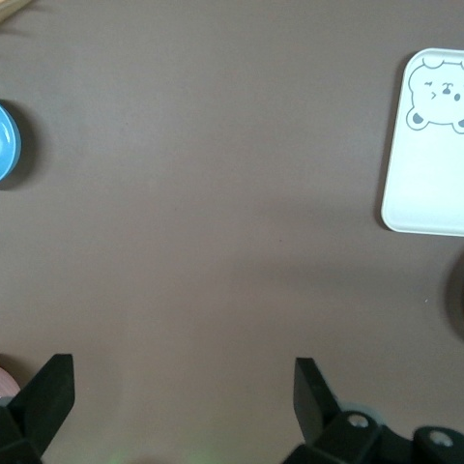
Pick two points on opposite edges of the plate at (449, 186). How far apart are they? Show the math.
Physical span ~ 27.1 cm
Edges: (447, 234), (460, 51)
Apparent span = sqrt((460 - 447)**2 + (234 - 51)**2) = 183 px
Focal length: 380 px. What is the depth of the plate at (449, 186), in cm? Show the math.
Distance = focal length * physical span / apparent span = 380 * 27.1 / 183 = 56.3 cm
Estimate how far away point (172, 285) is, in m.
0.610
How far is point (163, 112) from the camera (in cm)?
55.7
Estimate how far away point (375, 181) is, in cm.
57.7
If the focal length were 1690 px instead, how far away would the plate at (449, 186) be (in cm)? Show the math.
Distance = focal length * physical span / apparent span = 1690 * 27.1 / 183 = 250.3 cm
